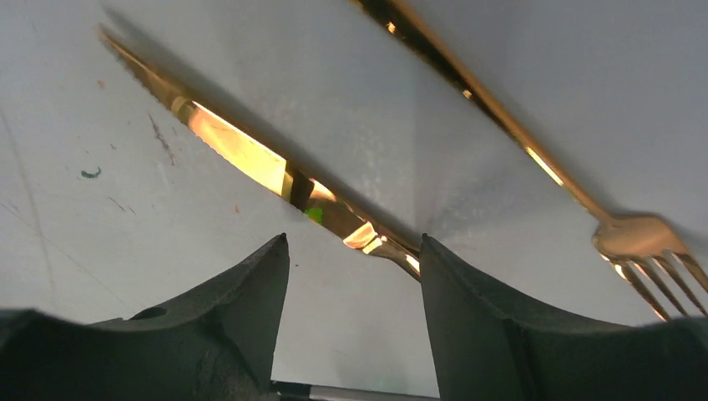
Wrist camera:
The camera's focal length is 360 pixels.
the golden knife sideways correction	Left by 32 millimeters.
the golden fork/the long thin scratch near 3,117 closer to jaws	The golden fork.
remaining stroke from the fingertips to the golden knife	14 millimeters.
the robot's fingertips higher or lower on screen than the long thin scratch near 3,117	Lower.
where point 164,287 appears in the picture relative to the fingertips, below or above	Below.
